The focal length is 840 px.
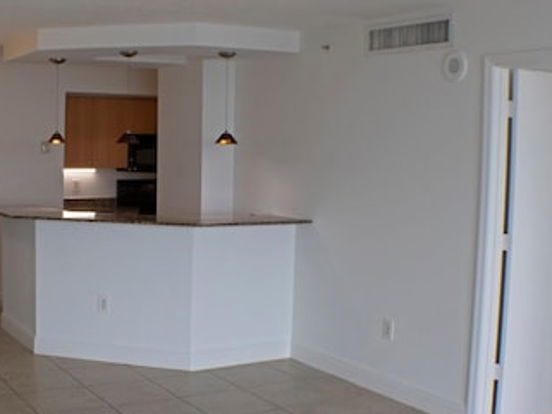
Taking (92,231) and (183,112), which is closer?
(92,231)

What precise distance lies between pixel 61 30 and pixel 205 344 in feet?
8.08

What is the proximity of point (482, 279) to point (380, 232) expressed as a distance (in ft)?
2.79

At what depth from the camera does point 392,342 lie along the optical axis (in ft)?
17.8

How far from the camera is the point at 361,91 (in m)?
5.64

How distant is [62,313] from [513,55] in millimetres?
3531

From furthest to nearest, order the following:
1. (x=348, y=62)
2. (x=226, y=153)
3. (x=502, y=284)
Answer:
1. (x=226, y=153)
2. (x=348, y=62)
3. (x=502, y=284)

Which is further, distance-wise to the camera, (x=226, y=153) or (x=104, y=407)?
(x=226, y=153)

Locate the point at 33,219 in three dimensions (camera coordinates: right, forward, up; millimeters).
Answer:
(-1778, 6026, -86)

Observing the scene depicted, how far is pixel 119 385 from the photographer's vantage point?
5.39 m

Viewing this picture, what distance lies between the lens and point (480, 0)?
15.8ft

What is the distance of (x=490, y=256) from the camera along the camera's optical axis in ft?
15.8

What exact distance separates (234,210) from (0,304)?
2.68m

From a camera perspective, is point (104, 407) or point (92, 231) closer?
point (104, 407)

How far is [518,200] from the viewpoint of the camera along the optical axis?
4.86 m

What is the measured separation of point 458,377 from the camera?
501 cm

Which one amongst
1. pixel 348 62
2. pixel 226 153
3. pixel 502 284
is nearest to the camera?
pixel 502 284

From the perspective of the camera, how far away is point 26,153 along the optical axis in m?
7.98

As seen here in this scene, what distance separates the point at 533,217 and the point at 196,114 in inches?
121

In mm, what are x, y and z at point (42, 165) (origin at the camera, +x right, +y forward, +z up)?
(-2290, 8068, 409)

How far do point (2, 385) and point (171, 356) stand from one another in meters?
1.21

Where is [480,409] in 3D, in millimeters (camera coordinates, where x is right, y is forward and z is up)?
(1145, 4912, -1149)

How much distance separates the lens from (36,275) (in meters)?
6.12
